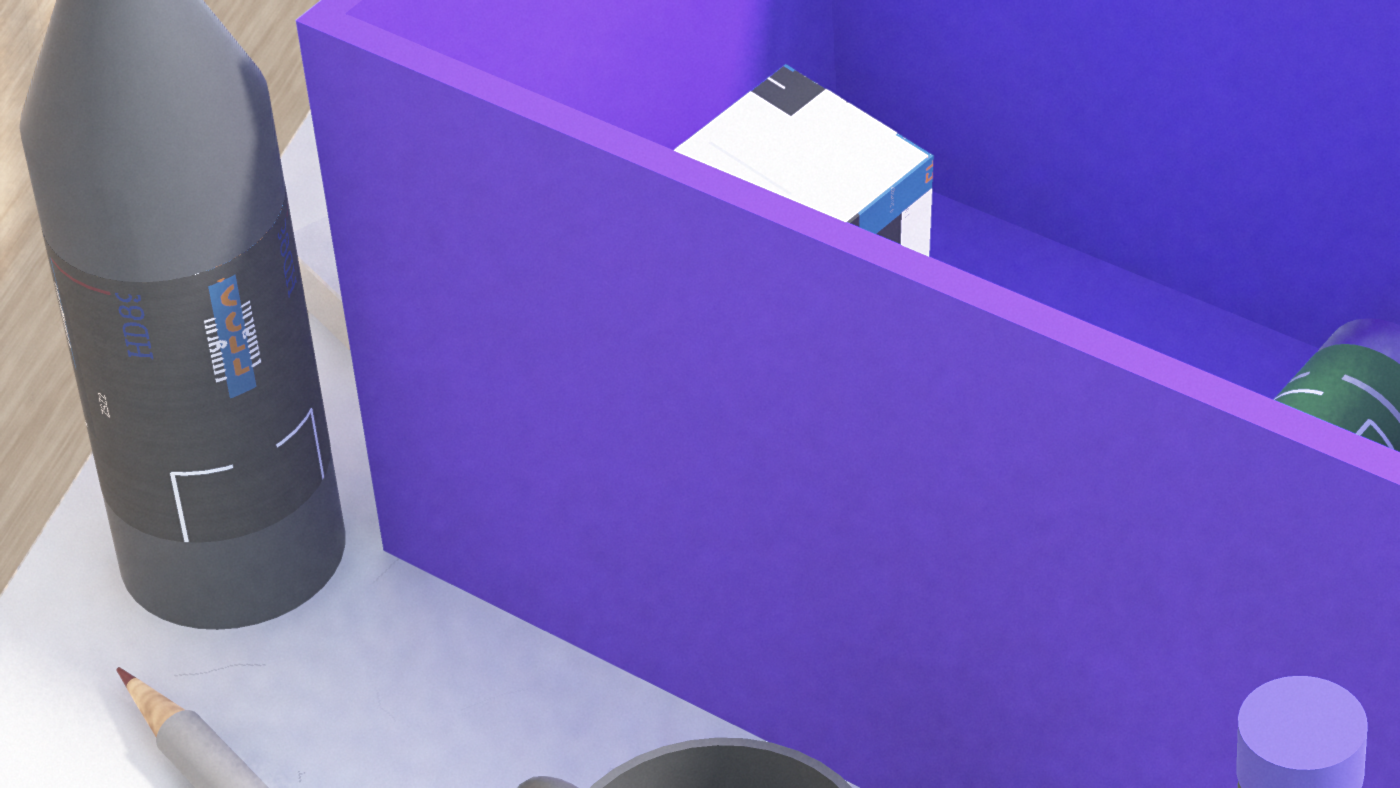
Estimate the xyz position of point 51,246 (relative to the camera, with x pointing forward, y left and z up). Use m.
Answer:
(1.225, 0.198, 0.045)

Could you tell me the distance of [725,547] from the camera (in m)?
1.210

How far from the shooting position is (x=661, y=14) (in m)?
1.332

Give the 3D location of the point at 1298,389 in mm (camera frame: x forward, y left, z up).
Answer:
(1288, -192, 1)

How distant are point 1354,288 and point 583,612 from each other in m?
0.285

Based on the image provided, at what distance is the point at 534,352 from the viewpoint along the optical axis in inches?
47.69

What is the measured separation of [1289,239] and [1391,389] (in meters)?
0.087

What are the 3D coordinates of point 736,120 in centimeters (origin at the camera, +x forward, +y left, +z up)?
(131.1, -1.2, 8.9)

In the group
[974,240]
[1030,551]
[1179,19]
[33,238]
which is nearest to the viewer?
[1030,551]

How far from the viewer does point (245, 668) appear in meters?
1.297

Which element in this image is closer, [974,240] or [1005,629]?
[1005,629]

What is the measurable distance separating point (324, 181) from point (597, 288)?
10.7cm

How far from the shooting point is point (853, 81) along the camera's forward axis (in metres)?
1.441

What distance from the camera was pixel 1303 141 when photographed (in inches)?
51.96

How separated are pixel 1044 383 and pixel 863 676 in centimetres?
16.5

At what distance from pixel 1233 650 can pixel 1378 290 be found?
28.2cm

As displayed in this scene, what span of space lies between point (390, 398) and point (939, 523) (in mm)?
220

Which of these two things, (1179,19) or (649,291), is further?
(1179,19)

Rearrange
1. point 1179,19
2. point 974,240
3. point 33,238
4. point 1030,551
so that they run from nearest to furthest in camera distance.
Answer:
point 1030,551, point 1179,19, point 974,240, point 33,238

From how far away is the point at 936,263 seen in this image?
1.086 meters

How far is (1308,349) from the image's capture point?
1373 millimetres

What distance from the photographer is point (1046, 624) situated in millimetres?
1134
